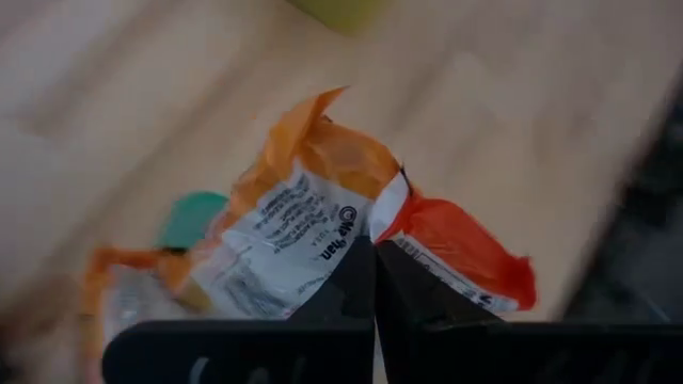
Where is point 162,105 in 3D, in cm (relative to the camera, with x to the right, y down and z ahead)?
(-13.3, -6.6, 25.1)

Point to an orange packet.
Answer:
(321, 214)

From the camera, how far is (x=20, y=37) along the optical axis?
239 mm

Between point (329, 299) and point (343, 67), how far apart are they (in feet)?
0.829

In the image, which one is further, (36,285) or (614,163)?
(614,163)

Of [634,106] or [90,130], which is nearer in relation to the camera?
[90,130]

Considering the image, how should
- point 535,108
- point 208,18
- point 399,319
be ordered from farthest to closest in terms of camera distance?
point 535,108 > point 208,18 > point 399,319

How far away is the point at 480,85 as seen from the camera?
0.310m

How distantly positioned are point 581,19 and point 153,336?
0.450 metres

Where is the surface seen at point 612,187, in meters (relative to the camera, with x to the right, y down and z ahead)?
(0.253, -0.008, 0.322)

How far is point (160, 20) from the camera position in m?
0.261

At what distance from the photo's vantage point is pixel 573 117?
1.069ft

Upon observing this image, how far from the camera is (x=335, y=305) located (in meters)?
0.063

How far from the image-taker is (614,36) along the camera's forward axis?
35.2cm

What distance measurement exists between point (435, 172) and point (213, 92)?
18.6 centimetres

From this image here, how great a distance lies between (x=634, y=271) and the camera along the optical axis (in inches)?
12.10

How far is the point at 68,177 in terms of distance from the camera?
9.10 inches

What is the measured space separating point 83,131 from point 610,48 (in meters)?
0.478
